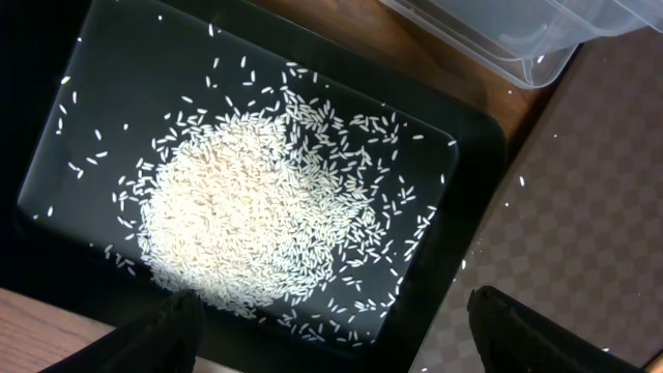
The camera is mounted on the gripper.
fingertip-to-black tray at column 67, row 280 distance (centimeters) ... 19
